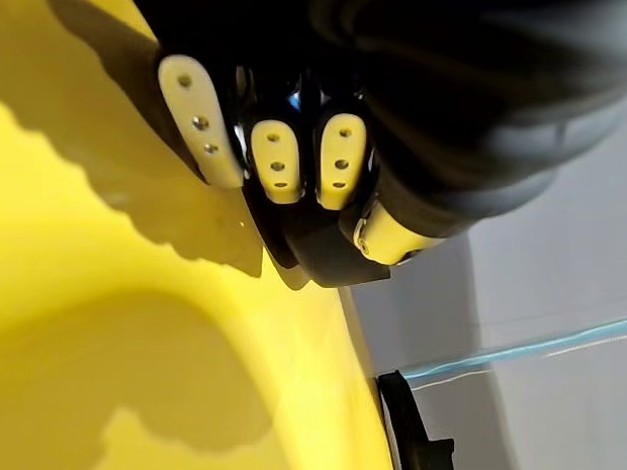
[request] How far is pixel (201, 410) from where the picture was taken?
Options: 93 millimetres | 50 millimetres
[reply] 93 millimetres
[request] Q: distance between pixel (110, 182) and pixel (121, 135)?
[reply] 18 millimetres
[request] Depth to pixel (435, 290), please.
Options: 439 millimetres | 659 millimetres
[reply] 659 millimetres
